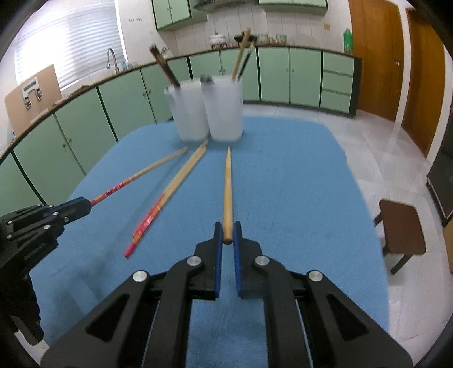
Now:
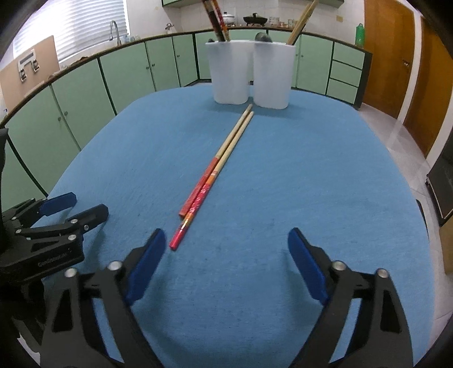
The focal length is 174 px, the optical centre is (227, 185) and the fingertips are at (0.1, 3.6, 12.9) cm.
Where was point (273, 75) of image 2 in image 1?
[222, 112]
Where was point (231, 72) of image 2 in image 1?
[188, 114]
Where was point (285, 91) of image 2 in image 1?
[237, 124]
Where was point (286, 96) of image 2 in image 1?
[240, 128]
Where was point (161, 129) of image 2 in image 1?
[136, 167]
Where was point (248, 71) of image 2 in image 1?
[203, 111]
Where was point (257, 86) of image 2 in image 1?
[211, 123]
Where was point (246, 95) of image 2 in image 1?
[206, 130]
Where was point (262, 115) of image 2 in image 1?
[213, 151]
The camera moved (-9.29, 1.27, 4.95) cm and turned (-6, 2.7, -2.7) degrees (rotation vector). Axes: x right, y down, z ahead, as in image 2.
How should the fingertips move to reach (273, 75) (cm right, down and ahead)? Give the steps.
Same point in image 1: (222, 112)
Lens distortion: too large to triangulate
Depth: about 23.4 cm
Right of the camera: about 7.5 cm
Down from the camera: about -17.9 cm
From the fingertips = (right, down, depth) - fingertips = (7.5, -17.9, 23.4) - (0.1, 3.6, 12.9) = (7.4, -21.5, 10.5) cm
Between the fingers? no
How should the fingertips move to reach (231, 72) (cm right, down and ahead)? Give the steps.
Same point in image 1: (188, 114)
Lens distortion: too large to triangulate
Depth: about 24.9 cm
Right of the camera: about 0.7 cm
Down from the camera: about -19.0 cm
From the fingertips = (right, down, depth) - fingertips = (0.7, -19.0, 24.9) - (0.1, 3.6, 12.9) = (0.6, -22.6, 12.0) cm
Between the fingers? no
